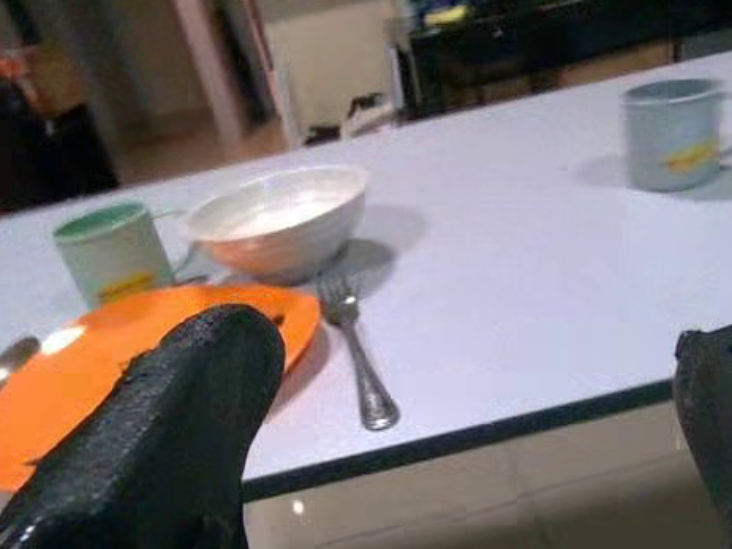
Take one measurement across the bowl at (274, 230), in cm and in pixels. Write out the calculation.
Physical size ≈ 12.7 cm
Endpoints: (214, 257), (364, 191)
Size in the image = √((364 − 214)² + (257 − 191)²) = 164 px
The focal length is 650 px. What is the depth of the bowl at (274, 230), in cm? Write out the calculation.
Depth = focal length × physical size ÷ size in the image = 650 × 12.7 ÷ 164 = 50.3 cm
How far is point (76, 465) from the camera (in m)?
0.061
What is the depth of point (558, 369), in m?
0.368
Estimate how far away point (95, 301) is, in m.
0.523
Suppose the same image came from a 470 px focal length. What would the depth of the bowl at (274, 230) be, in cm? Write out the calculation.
Depth = focal length × physical size ÷ size in the image = 470 × 12.7 ÷ 164 = 36.4 cm
